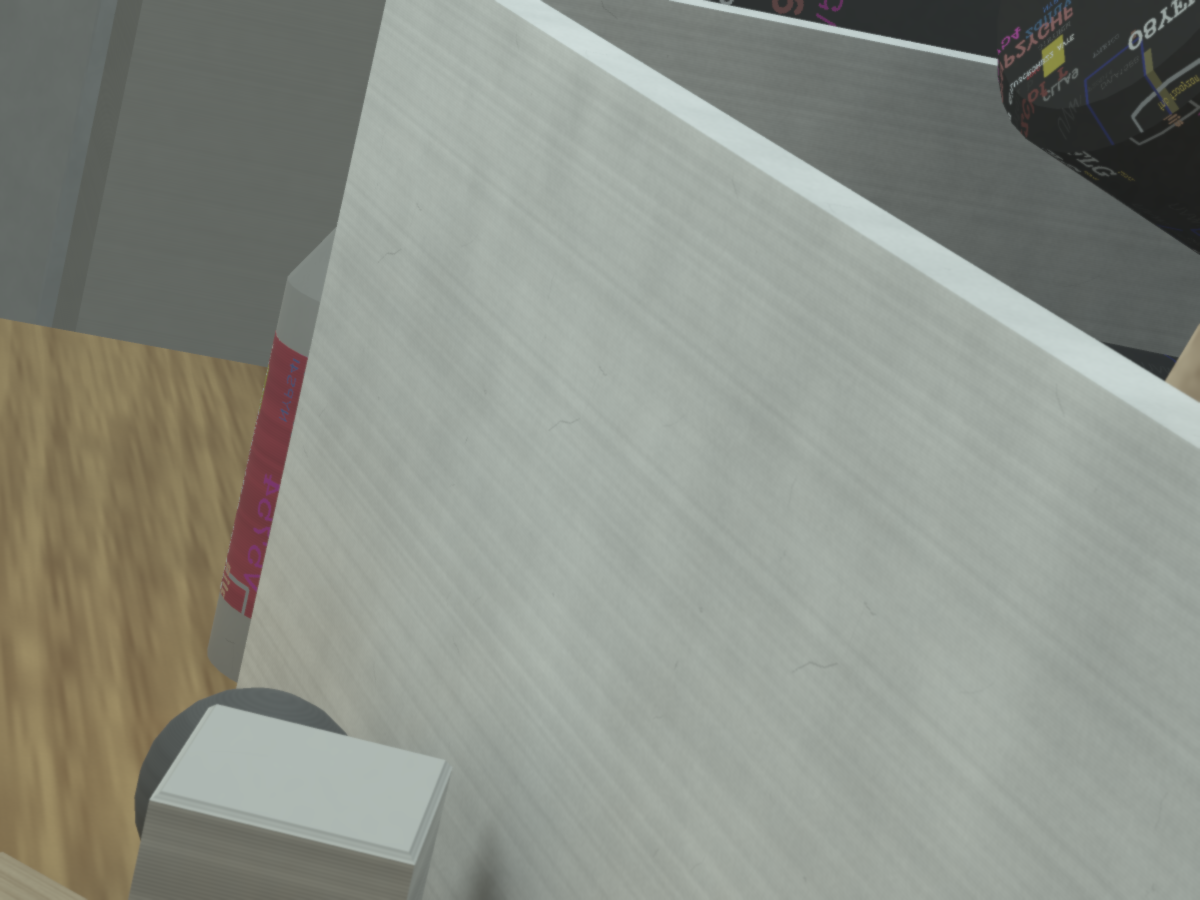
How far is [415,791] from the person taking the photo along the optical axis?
0.601 meters

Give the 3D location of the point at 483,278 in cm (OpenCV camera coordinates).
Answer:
(-2.1, -3.1, 67.3)

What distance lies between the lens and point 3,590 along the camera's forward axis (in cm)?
84.8

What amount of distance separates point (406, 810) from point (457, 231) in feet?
0.463

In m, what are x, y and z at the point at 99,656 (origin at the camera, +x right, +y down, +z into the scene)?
(-0.110, 0.045, 0.817)

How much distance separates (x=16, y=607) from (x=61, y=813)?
0.425 ft

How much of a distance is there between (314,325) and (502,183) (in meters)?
0.142

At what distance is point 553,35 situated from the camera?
0.659m

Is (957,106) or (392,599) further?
(957,106)

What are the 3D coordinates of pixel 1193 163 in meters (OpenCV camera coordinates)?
(0.108, -0.052, 0.681)

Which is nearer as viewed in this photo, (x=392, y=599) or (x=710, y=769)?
(x=710, y=769)

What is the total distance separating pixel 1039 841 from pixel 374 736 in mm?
272

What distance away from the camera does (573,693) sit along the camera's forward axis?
597 millimetres

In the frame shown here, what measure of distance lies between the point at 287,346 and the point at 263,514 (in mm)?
37

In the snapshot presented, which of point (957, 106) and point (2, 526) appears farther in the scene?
point (2, 526)

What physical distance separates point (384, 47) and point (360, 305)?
54 mm

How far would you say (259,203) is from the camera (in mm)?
2557

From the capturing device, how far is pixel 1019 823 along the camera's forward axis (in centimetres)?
44.5

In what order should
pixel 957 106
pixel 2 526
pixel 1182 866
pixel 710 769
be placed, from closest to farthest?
pixel 1182 866 → pixel 710 769 → pixel 957 106 → pixel 2 526

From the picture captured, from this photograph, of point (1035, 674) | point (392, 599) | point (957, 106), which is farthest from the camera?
point (957, 106)

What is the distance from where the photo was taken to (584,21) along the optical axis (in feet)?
2.496

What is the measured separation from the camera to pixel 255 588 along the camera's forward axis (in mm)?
817

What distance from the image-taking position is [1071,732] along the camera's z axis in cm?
43.6
